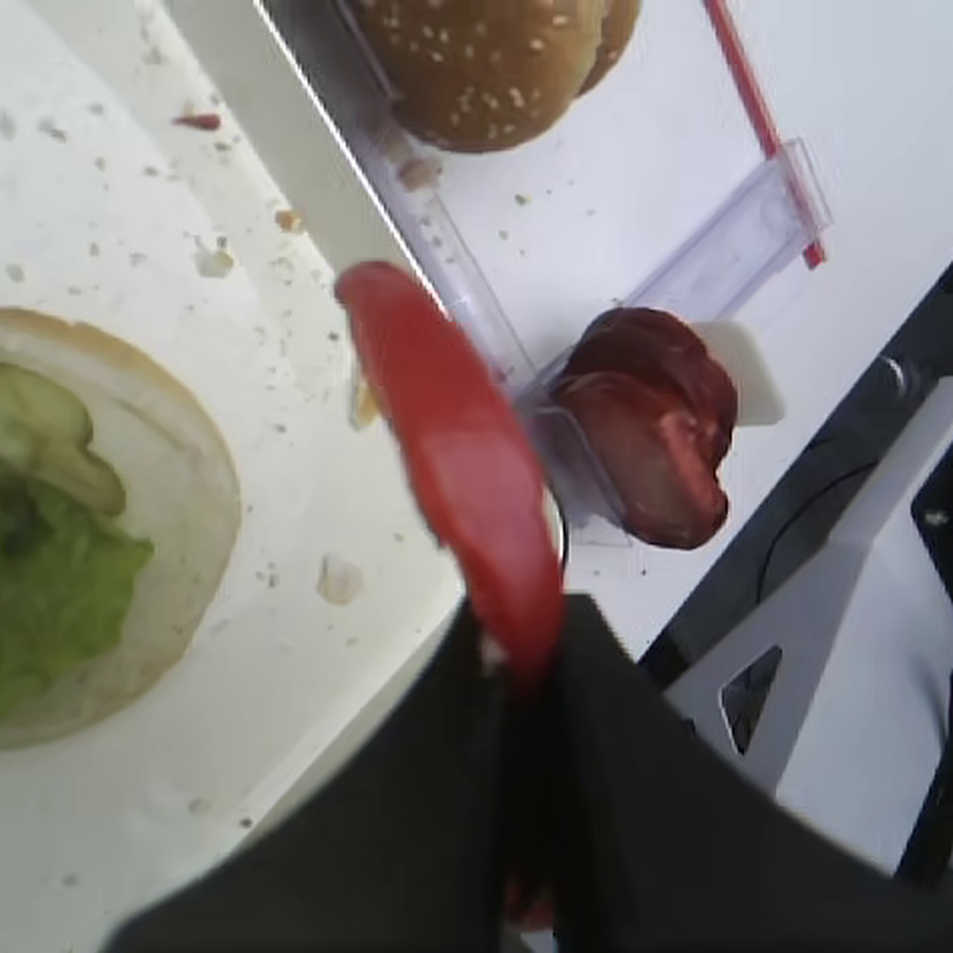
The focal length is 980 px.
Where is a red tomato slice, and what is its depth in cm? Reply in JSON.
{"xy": [451, 463], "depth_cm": 9.4}
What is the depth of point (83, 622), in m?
0.201
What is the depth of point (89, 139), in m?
0.222
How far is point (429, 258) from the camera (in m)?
0.269
